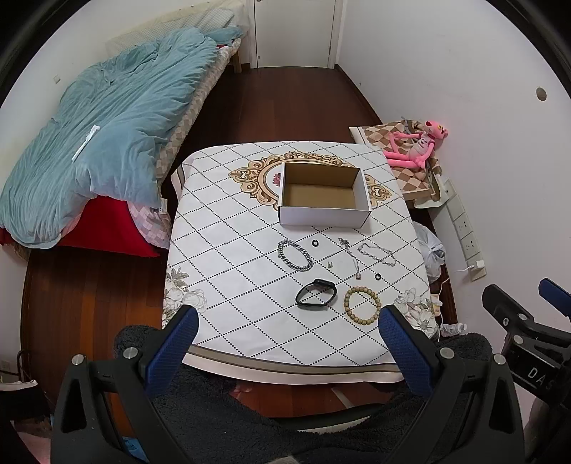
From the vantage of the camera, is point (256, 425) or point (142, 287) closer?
point (256, 425)

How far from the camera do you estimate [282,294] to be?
408 mm

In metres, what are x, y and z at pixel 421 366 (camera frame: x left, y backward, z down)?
(-0.054, -0.065, 0.049)

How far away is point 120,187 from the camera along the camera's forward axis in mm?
424

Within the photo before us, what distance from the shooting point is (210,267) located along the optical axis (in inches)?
16.82

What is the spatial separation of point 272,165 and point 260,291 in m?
0.326

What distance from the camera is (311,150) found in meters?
0.579

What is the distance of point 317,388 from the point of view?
0.693 metres

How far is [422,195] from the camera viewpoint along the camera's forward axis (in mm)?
811

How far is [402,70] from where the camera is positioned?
2.761ft

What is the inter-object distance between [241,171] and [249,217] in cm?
14.6

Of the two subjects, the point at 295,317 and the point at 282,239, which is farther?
the point at 282,239

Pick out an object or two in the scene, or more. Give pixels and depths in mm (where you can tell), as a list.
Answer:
- patterned table (221, 257): 437 mm
- silver chain bracelet (294, 255)
- blue duvet (106, 135)
- wooden bead bracelet (360, 306)
- empty white cardboard box (322, 195): 507 mm
- thin silver bracelet (376, 252)

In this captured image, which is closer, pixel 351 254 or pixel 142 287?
pixel 351 254

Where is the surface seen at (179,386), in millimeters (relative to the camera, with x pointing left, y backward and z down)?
(186, -287, 248)

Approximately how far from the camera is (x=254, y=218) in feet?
1.568

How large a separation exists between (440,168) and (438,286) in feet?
1.783

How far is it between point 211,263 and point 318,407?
68.2 cm
